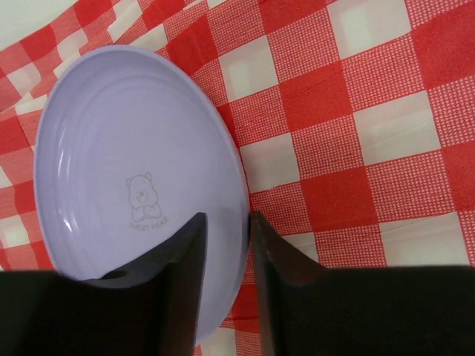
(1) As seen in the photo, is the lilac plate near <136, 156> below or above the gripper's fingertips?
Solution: above
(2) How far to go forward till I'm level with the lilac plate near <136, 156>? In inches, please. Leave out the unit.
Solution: 2.5
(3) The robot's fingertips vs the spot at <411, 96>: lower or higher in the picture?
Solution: lower
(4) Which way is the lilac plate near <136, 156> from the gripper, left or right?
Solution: left
